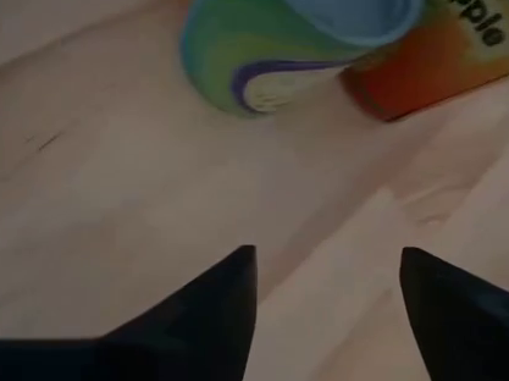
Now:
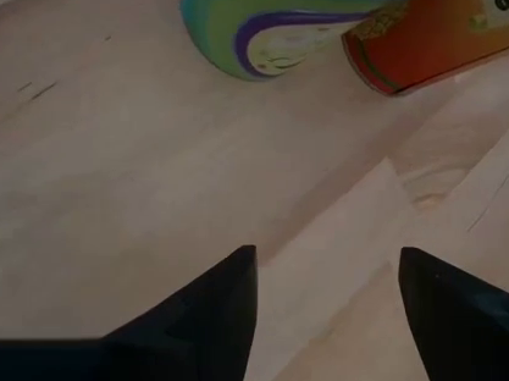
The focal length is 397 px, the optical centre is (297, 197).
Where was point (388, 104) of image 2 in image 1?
[386, 130]
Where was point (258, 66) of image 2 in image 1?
[256, 106]
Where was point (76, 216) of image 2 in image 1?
[83, 260]
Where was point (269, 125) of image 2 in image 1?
[268, 159]
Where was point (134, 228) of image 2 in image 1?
[140, 268]
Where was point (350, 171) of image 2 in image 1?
[350, 199]
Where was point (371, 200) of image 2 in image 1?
[372, 227]
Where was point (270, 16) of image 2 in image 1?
[264, 64]
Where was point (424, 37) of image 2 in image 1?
[415, 70]
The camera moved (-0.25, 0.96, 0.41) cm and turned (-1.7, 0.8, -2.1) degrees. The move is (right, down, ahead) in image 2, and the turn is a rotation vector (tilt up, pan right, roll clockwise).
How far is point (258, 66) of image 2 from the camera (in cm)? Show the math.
Match in image 1: (256, 106)
Lens distortion: small
Without the rotation = (256, 106) rotated by (1.7, -0.8, 2.1) degrees = (254, 92)
Disparity in y = 92 - 66 = 26 px
Pixels from centre = 92 - 197 = -105 px
Depth = (focal length × move down - pixels from centre × move ahead) / disparity = (397 × 0.96 - (-105) × 0.41) / 26 = (381.12 - (-43.05)) / 26 = 424.17 / 26 = 16.3 cm
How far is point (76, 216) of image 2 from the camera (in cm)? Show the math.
Match in image 1: (83, 260)
Lens distortion: small
Without the rotation = (83, 260) rotated by (1.7, -0.8, 2.1) degrees = (75, 240)
Disparity in y = 240 - 216 = 24 px
Pixels from centre = 240 - 197 = 43 px
Depth = (focal length × move down - pixels from centre × move ahead) / disparity = (397 × 0.96 - 43 × 0.41) / 24 = (381.12 - 17.63) / 24 = 363.49 / 24 = 15.1 cm
